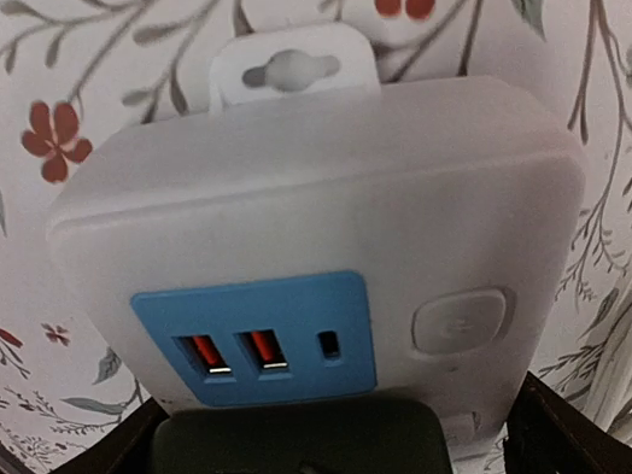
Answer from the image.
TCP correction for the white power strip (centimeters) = left: 0.6, up: 6.0
